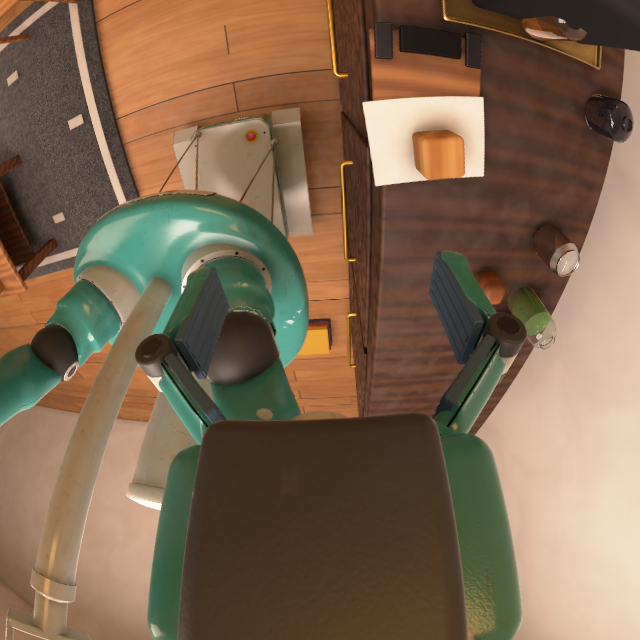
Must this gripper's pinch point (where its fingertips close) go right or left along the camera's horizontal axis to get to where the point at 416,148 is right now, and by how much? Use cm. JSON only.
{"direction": "right", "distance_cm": 12.8}

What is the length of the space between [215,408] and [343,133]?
110.3cm

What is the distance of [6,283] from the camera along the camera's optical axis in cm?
102.6

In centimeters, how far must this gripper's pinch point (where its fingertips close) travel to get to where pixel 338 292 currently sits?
154.6

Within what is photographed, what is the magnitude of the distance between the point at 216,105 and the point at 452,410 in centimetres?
134.8

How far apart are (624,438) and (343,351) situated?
1680mm

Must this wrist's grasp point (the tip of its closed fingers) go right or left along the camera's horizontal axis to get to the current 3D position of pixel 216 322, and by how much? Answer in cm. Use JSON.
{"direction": "left", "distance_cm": 4.8}

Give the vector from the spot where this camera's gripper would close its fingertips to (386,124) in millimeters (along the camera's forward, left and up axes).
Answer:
(220, -89, 251)

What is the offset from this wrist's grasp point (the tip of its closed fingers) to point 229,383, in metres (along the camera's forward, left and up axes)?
(0.223, 0.114, -0.097)

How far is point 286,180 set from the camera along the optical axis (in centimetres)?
108.4

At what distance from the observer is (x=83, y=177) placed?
1093 millimetres

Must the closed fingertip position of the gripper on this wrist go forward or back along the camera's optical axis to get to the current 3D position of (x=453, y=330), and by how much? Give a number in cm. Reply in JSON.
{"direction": "back", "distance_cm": 2.4}

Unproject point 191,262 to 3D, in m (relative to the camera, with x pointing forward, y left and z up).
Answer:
(0.452, 0.205, 0.092)

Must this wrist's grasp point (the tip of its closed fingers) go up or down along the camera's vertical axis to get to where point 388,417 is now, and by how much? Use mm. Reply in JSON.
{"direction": "down", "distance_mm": 31}

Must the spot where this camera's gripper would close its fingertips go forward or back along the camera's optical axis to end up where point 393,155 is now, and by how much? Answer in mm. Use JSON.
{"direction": "forward", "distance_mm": 252}

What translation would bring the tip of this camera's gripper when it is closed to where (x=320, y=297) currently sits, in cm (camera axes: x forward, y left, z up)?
(156.2, 0.0, 10.7)

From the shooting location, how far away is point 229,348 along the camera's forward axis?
345 mm

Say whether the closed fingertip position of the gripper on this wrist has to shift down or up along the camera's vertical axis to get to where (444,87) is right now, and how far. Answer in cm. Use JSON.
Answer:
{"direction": "up", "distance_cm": 30.1}

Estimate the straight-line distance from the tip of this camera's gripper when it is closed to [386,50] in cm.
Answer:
36.4

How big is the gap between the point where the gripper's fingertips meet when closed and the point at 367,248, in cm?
49.7
